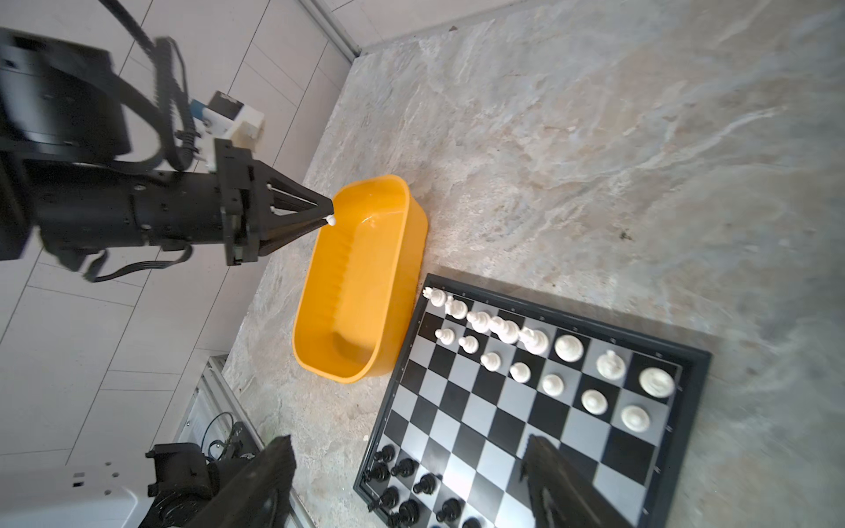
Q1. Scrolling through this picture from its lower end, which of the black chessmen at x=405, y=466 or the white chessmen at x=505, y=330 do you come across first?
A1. the black chessmen

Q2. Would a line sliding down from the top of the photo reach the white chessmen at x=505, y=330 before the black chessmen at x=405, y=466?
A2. yes

